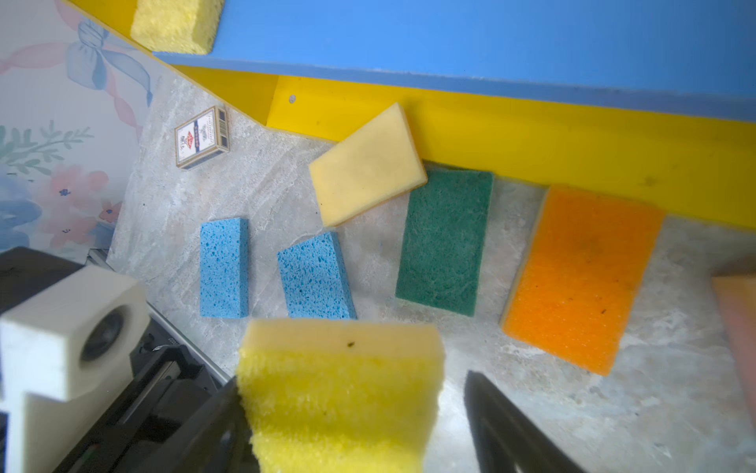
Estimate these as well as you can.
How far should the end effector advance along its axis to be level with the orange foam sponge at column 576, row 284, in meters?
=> around 0.096 m
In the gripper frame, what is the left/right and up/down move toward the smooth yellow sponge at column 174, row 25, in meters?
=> 0.121 m left, 0.127 m up
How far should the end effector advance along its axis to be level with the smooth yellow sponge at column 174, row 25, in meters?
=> around 0.160 m
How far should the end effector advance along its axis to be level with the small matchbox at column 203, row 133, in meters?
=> around 0.334 m
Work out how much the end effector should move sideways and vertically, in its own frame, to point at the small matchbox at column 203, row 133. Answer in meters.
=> 0.212 m left, 0.041 m up
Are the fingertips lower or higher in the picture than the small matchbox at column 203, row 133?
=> lower
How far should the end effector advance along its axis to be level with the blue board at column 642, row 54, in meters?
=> around 0.046 m
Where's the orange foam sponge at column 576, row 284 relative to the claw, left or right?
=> right
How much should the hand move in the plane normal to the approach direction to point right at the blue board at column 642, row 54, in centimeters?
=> 10.1 cm right, 9.9 cm up
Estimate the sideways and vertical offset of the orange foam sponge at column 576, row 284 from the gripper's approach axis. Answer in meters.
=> 0.163 m right, 0.030 m down
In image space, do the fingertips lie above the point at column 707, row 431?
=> yes
